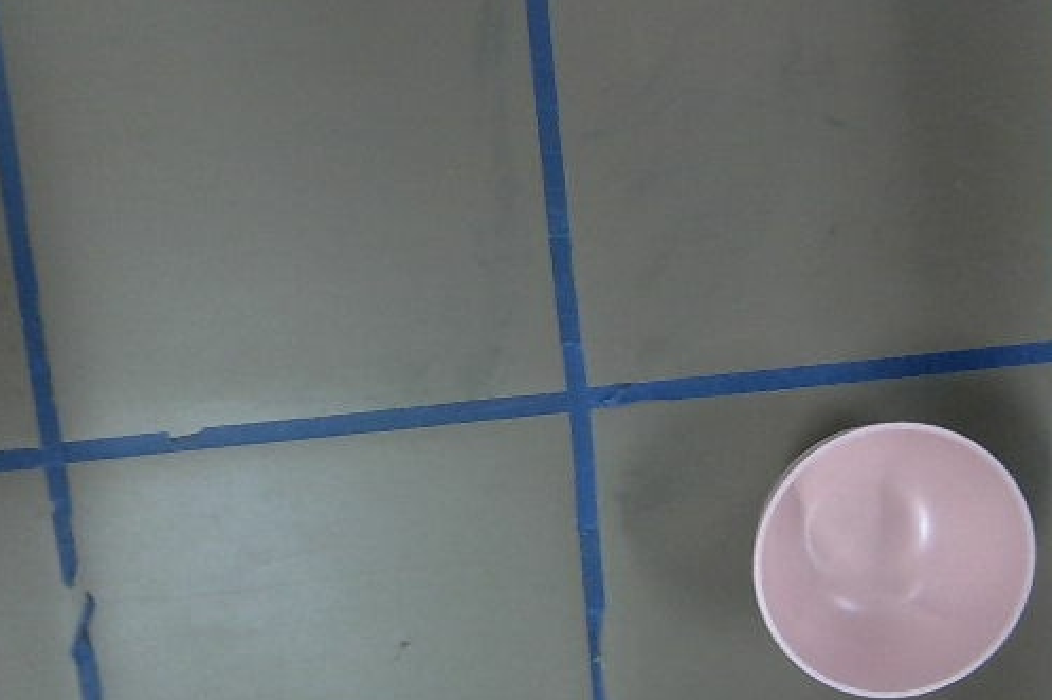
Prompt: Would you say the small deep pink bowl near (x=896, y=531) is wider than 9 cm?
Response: yes

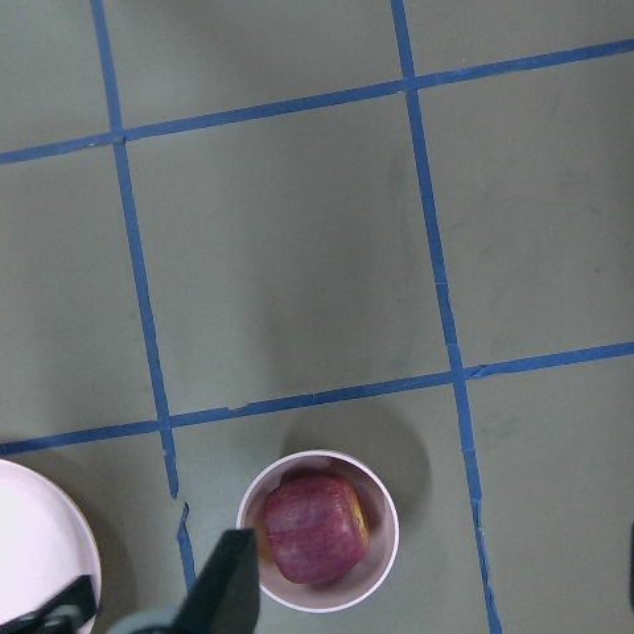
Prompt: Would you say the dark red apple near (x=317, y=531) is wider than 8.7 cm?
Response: no

